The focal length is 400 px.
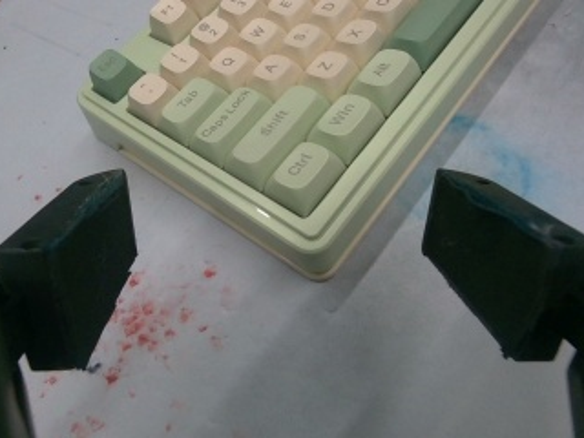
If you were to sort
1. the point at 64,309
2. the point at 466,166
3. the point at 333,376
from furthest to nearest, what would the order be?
the point at 466,166, the point at 333,376, the point at 64,309

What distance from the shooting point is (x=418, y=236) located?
5.43 inches

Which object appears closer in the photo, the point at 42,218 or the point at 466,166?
the point at 42,218

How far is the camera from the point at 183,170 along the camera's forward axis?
5.67 inches

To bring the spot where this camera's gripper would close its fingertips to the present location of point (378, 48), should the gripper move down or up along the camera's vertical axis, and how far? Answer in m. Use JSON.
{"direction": "up", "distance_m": 0.059}

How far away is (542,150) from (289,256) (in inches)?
3.76

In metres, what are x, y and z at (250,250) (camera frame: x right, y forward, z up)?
(-0.016, 0.149, -0.012)

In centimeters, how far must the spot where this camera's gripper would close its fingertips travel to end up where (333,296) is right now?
4.4

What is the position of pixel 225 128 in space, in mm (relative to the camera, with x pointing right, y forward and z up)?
(-24, 140, 32)

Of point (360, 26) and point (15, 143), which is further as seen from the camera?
point (15, 143)

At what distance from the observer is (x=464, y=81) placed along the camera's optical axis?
14.9cm

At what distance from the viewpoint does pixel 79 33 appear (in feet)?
0.849

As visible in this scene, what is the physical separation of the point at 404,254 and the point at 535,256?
6.3cm

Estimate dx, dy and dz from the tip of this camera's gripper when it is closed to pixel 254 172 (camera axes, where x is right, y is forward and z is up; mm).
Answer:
(-8, 23, 11)

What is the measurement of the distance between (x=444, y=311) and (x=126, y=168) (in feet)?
0.489

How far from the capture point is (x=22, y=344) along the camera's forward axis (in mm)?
67

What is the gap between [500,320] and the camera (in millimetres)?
83

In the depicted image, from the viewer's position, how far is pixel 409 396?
0.377ft

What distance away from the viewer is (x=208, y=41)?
0.162 m

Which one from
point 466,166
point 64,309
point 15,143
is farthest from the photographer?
point 15,143

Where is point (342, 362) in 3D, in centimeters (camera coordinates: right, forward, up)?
(1.5, 12.3, -4.4)

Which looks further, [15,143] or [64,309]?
[15,143]

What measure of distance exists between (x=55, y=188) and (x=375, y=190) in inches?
6.17

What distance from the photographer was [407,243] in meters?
0.138

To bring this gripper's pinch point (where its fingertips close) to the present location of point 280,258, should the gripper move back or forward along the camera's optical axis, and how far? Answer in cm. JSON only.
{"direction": "forward", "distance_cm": 3.4}

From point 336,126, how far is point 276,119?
0.021 meters

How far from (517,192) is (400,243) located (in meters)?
0.042
